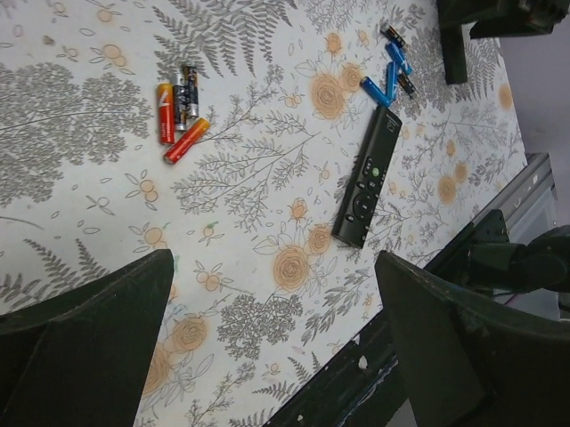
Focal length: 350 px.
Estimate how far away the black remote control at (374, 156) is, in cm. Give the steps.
True span ≈ 14.9 cm
Endpoints: (346, 242), (390, 111)
Apparent span = √((390 - 346)² + (242 - 111)²) = 138 px
Distance from the camera = focal length · true span / apparent span = 350 · 14.9 / 138 = 37.8 cm
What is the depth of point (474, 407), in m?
0.077
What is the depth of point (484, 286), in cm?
45.1
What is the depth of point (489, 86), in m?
0.510
